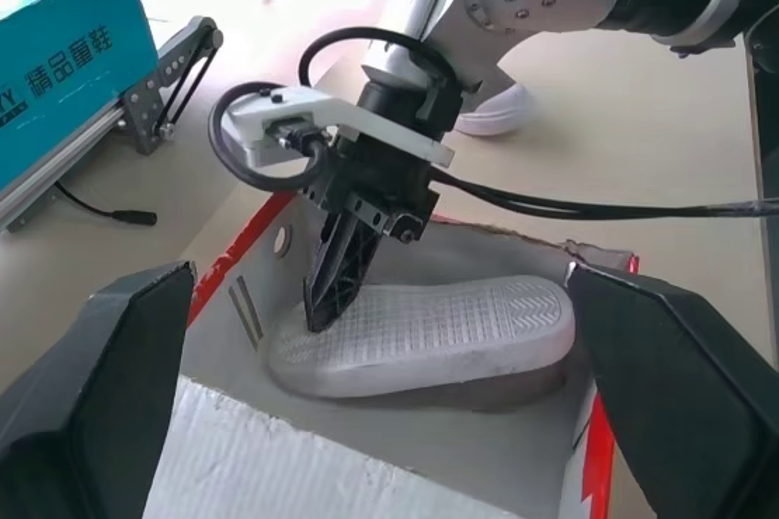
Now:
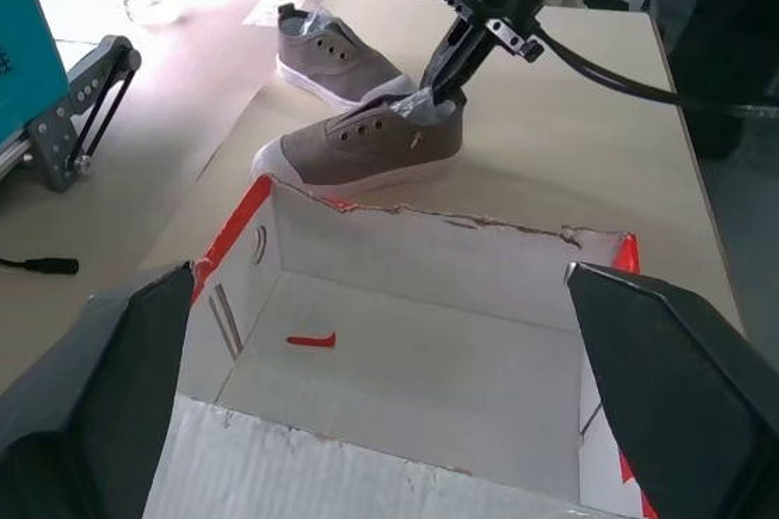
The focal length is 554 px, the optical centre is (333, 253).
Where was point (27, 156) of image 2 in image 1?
[121, 122]
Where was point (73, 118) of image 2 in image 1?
[161, 90]
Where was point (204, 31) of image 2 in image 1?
[285, 12]
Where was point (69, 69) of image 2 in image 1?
[160, 46]
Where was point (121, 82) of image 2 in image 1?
[205, 58]
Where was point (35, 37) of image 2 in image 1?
[133, 18]
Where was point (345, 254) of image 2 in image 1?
hidden
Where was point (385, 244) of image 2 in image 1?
hidden
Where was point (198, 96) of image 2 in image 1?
[274, 73]
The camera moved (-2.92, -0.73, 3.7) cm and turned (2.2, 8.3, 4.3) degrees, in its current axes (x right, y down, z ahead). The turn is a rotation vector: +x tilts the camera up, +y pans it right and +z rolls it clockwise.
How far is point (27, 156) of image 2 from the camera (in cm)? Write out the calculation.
Match in image 1: (121, 122)
Lens distortion: small
Without the rotation = (121, 122) rotated by (-2.2, -8.3, -4.3) degrees = (16, 156)
Shift in x = 16 - 27 = -11 px
Pixels from centre = 16 - 333 = -317 px
Depth = (focal length * move right - pixels from centre * move ahead) / shift = (554 * (-2.92) - (-317) * 3.7) / (-11) = (-1617.68 - (-1172.9)) / (-11) = -444.78 / (-11) = 40.4 cm
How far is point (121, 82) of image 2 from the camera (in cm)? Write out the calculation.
Match in image 1: (205, 58)
Lens distortion: small
Without the rotation = (205, 58) rotated by (-2.2, -8.3, -4.3) degrees = (105, 87)
Shift in x = 105 - 121 = -16 px
Pixels from centre = 105 - 333 = -228 px
Depth = (focal length * move right - pixels from centre * move ahead) / shift = (554 * (-2.92) - (-228) * 3.7) / (-16) = (-1617.68 - (-843.6)) / (-16) = -774.08 / (-16) = 48.4 cm
